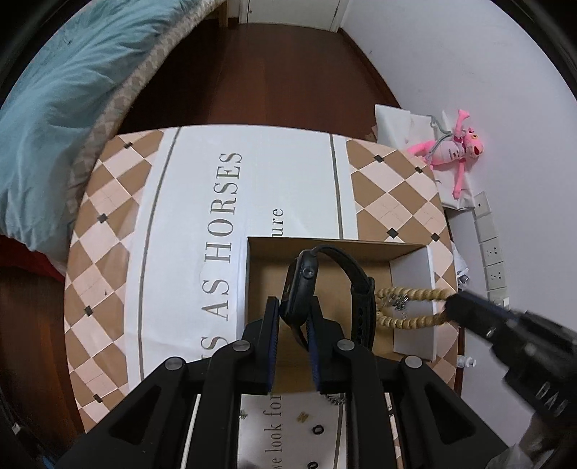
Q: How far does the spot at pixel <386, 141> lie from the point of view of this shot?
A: 689 mm
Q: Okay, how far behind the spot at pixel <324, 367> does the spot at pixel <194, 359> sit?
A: 120 mm
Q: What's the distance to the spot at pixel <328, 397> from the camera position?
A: 201 mm
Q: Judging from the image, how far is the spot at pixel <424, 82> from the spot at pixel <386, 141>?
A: 501 mm
